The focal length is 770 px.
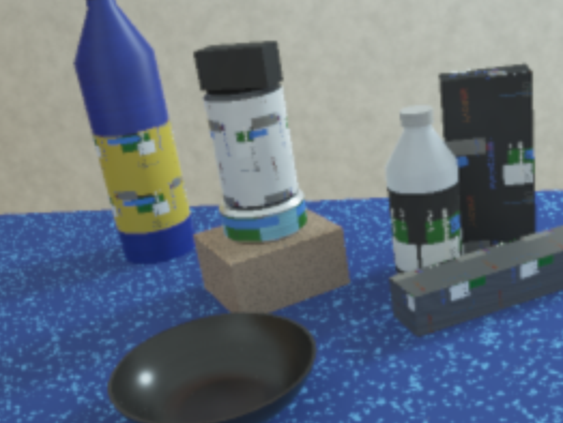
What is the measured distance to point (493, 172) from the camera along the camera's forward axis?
2.454 feet

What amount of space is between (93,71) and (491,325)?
487 mm

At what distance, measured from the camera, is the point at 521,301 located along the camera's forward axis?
67.6 cm

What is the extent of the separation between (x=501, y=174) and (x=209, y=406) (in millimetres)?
365

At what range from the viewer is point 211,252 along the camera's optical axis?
29.63 inches

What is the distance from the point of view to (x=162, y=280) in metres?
0.856

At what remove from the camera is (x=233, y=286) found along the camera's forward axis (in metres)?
0.720

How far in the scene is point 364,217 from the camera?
939 millimetres

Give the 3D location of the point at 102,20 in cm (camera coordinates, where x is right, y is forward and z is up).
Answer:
(-18.7, 83.4, 19.9)

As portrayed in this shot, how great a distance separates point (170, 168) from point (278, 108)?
219 mm

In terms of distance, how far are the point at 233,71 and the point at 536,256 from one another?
0.320 metres

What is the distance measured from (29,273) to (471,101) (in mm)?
558

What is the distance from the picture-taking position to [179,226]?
0.906 m

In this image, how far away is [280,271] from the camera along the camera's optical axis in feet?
2.404

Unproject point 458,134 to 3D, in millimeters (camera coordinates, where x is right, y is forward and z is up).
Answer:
(172, 739, 75)

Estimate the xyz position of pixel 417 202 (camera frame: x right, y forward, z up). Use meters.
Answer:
(0.125, 0.695, 0.008)

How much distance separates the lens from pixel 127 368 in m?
0.611
